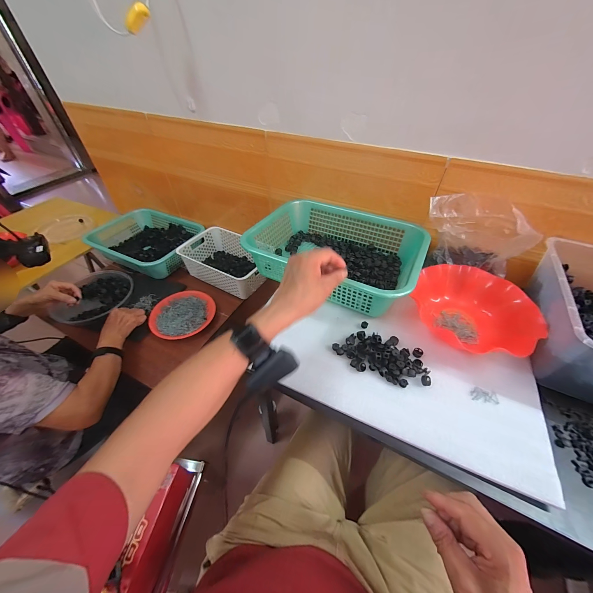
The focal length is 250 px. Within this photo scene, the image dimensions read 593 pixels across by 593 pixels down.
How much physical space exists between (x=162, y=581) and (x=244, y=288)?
2.387 feet

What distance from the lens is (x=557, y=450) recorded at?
38.1 centimetres

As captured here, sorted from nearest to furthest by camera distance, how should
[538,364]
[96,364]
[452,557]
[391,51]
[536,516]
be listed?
[452,557]
[536,516]
[538,364]
[391,51]
[96,364]

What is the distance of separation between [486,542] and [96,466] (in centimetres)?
39.0

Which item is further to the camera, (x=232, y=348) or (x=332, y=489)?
(x=332, y=489)

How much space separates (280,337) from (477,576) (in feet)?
1.164

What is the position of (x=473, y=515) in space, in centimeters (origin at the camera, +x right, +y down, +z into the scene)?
(18.8, 23.2, 26.8)

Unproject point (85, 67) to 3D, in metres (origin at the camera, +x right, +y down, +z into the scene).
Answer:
(-0.858, -0.930, 1.028)

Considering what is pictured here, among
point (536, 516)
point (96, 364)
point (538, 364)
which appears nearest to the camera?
point (536, 516)

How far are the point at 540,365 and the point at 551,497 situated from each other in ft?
0.674

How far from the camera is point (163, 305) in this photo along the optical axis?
0.808m

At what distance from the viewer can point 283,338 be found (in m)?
0.457

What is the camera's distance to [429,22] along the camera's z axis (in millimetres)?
468

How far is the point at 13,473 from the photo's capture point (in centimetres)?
59.6

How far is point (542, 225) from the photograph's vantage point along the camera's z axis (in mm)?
544

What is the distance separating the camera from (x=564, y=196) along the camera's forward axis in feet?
1.596

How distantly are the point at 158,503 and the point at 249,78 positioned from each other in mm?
997

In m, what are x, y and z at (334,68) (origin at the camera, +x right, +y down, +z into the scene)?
(0.080, -0.478, 0.531)

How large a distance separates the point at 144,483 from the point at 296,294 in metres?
0.263

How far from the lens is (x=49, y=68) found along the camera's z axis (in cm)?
96.6

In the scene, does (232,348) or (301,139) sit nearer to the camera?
(232,348)

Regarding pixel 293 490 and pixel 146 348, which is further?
pixel 146 348

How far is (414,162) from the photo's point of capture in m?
0.577
